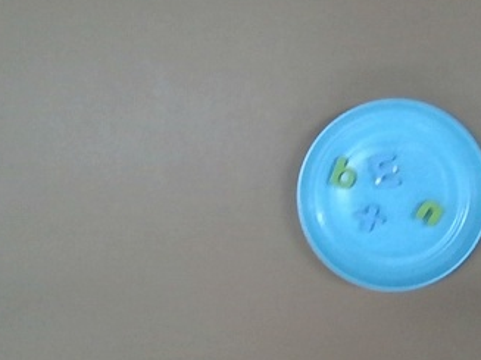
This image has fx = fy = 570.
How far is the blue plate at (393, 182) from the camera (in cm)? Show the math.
Real span ≈ 20.1 cm
Edges: (394, 99), (394, 290)
Apparent span = 290 - 99 = 191 px
Depth = focal length × real span / apparent span = 570 × 20.1 / 191 = 60.0 cm
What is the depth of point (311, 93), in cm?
61.6
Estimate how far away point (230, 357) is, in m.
0.651
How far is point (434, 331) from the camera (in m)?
0.631
